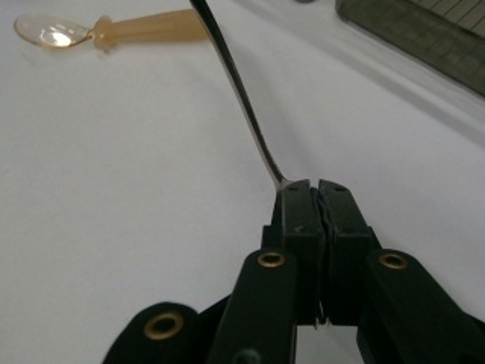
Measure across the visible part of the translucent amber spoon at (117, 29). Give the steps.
True span ~ 13.2 cm
Edge pixels: (17, 33), (202, 27)
Apparent span = sqrt((202 - 17)**2 + (33 - 27)**2) = 185 px
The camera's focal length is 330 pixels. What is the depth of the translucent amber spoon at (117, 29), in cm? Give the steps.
Distance = focal length * true span / apparent span = 330 * 13.2 / 185 = 23.5 cm
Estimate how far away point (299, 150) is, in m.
0.18
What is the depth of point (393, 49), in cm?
21.0
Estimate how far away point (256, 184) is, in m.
0.17
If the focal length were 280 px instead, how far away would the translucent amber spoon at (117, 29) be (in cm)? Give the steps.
Distance = focal length * true span / apparent span = 280 * 13.2 / 185 = 20.0 cm
